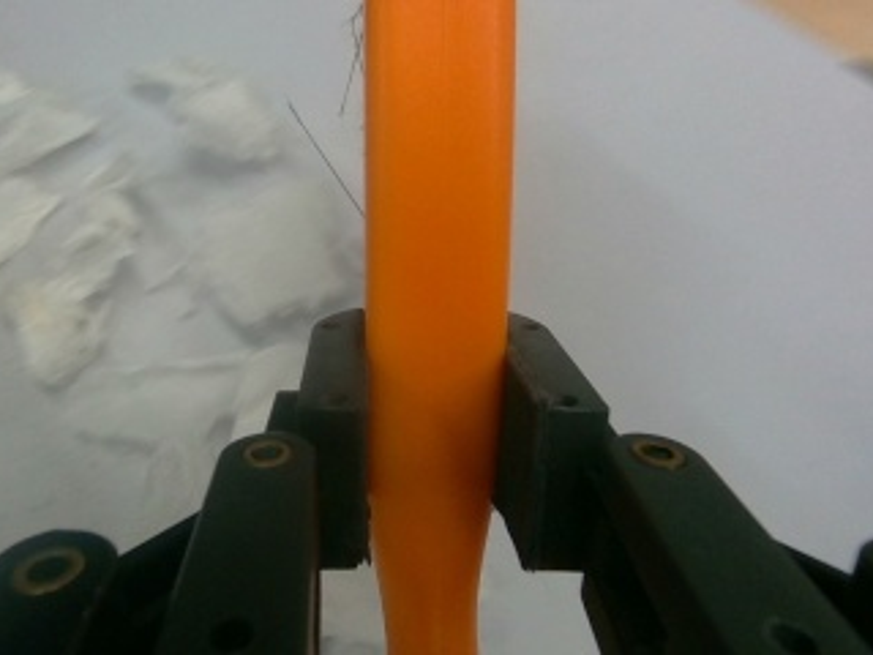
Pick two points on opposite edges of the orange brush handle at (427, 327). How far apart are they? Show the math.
Real size ≈ 2.1 cm
Edges: (369, 327), (506, 327)
Apparent size = 506 − 369 = 137 px
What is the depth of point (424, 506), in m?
0.093
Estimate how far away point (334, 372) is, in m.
0.085
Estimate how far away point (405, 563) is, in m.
0.096
